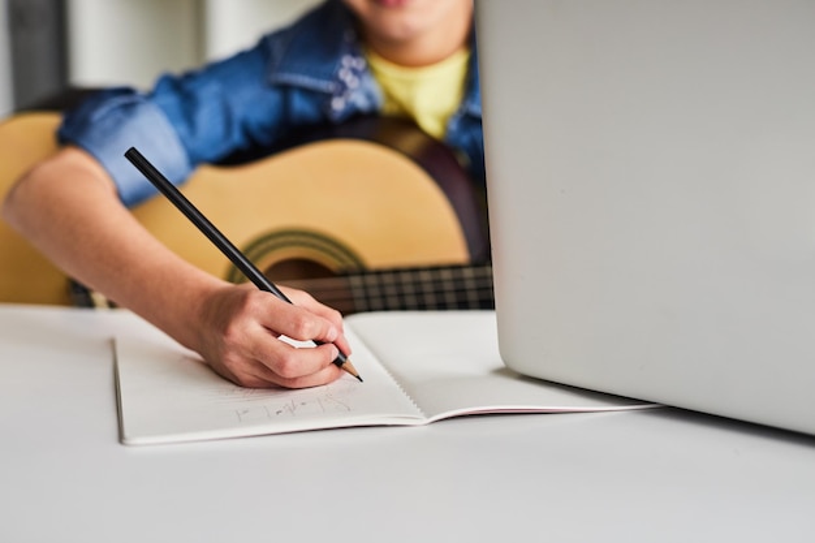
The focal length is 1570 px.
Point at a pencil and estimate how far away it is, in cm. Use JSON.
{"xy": [216, 236], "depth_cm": 79.9}
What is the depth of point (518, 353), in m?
0.806
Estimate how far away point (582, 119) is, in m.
0.747
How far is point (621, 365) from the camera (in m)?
0.765
